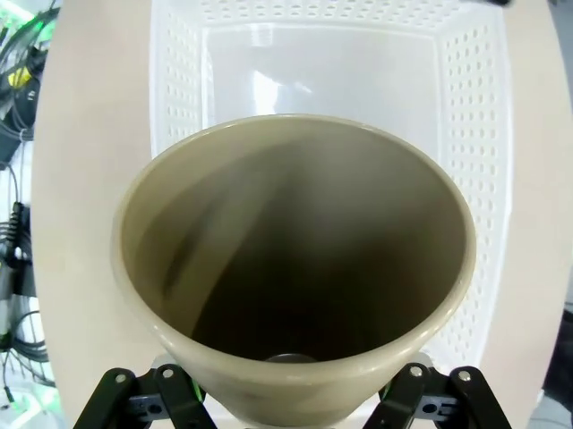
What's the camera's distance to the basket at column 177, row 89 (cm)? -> 18.1 centimetres, roughly.
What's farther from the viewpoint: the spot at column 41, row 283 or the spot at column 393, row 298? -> The spot at column 41, row 283.
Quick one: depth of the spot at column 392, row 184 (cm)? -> Roughly 11.1 centimetres.
